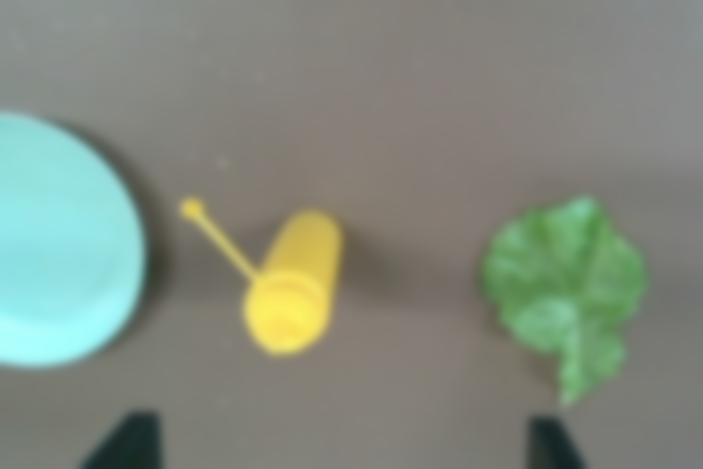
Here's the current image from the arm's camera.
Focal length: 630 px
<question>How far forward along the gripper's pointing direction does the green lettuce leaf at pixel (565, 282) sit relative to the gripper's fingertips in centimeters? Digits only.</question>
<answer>31.4</answer>
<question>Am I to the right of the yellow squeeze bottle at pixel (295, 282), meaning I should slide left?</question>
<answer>yes</answer>
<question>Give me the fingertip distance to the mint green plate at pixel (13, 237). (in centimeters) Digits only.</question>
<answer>43.5</answer>
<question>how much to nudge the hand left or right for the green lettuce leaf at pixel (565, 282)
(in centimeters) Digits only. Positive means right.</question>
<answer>14.8</answer>
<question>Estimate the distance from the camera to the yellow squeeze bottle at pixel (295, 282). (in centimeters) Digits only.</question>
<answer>34.9</answer>
